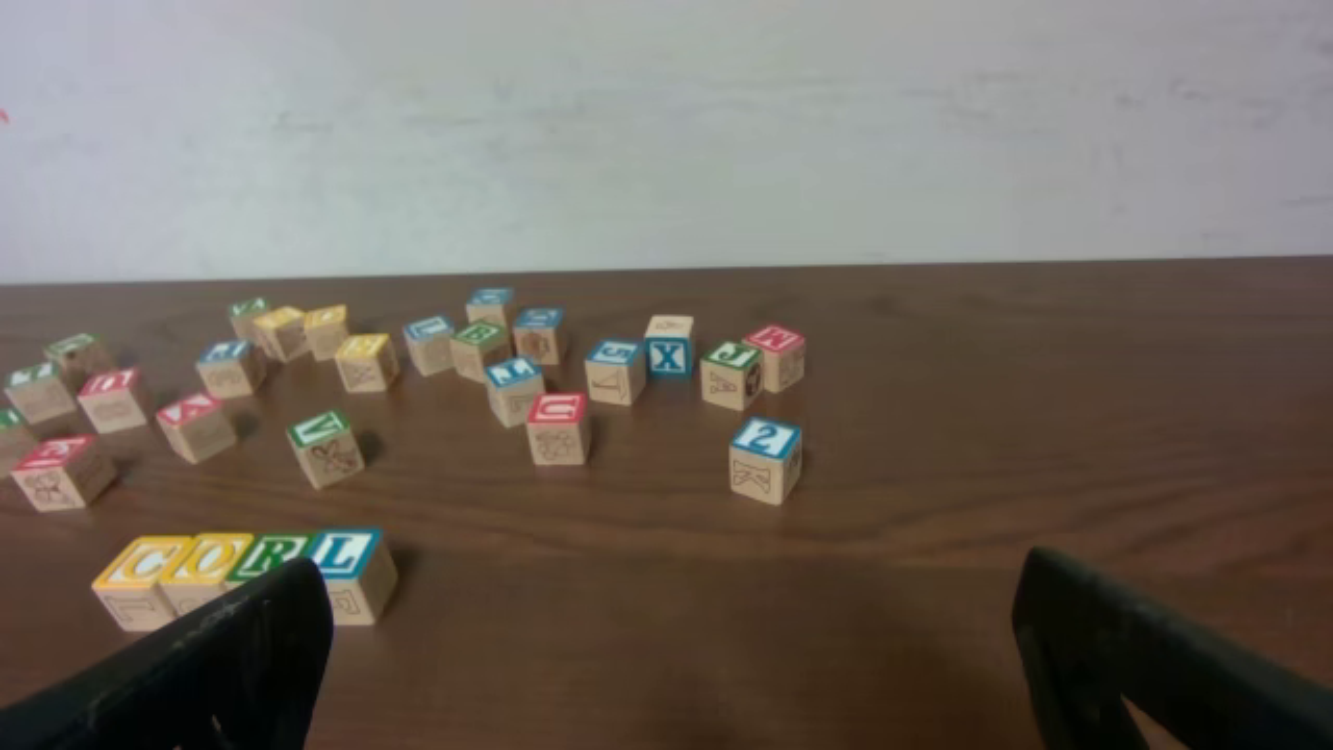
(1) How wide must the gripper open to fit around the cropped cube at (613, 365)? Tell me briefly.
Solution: The cropped cube at (613, 365) is roughly 3.7cm across.
